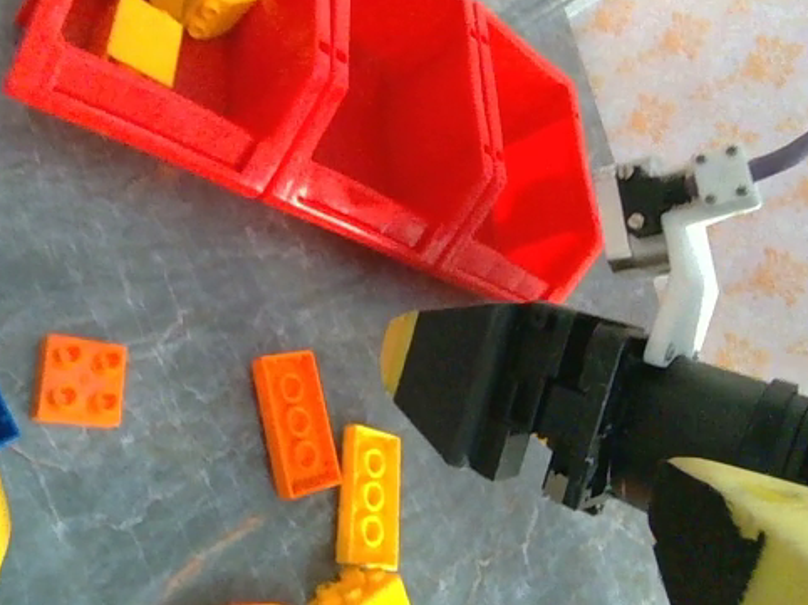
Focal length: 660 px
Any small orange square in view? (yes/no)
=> Yes
